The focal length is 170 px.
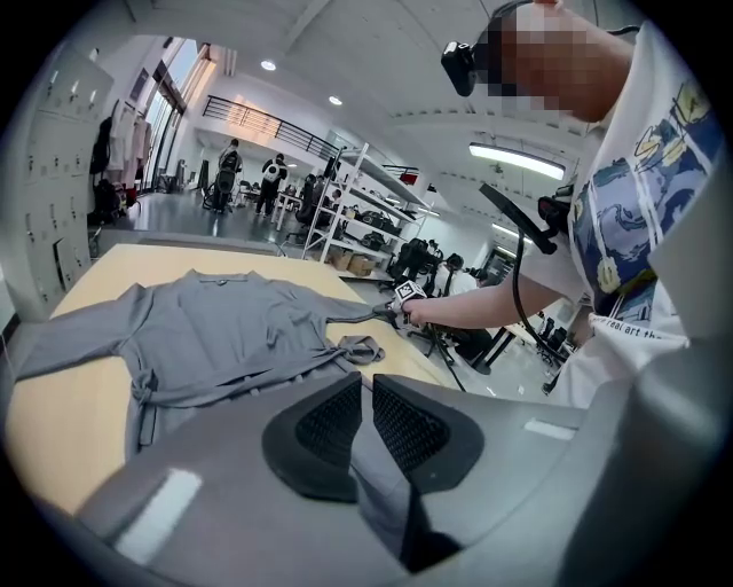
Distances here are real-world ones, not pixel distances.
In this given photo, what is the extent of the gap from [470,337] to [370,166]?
8.310 feet

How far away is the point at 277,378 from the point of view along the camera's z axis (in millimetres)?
271

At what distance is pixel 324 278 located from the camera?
812 millimetres

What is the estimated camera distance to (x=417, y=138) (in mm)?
2461

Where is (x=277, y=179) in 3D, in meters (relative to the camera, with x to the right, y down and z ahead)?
(-2.126, -2.755, 3.570)

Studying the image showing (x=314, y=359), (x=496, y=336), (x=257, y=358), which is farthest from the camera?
(x=496, y=336)

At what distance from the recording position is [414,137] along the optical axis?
2.468 meters

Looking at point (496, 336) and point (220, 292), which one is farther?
point (496, 336)

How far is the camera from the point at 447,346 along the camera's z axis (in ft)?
6.447

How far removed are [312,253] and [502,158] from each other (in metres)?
3.069

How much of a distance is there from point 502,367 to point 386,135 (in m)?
4.531

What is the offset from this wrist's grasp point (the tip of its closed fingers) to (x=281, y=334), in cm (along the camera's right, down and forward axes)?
(-20.0, 4.7, 26.3)

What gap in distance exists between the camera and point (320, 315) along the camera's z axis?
0.489 meters

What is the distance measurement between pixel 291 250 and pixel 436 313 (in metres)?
2.622

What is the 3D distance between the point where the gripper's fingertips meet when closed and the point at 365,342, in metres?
0.382

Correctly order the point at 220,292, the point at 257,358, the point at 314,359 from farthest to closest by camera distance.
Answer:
the point at 220,292
the point at 314,359
the point at 257,358

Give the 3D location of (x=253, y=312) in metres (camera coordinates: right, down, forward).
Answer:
(-0.278, 0.054, 0.391)

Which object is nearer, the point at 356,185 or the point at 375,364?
the point at 375,364

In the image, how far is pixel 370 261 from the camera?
294.1 cm

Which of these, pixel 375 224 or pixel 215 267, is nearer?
pixel 215 267

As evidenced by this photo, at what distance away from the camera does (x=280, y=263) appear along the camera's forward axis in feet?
2.468

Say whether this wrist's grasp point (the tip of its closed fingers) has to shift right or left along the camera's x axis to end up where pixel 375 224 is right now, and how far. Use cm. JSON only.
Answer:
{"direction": "right", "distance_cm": 17.7}

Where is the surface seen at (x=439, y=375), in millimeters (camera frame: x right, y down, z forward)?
(233, 263, 482)

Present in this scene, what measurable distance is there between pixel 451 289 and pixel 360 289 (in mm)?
1570

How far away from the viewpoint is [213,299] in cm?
36.5

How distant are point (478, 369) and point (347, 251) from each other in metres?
2.565

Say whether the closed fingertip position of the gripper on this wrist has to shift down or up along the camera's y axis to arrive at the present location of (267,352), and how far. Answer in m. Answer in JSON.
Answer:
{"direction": "down", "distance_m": 0.069}
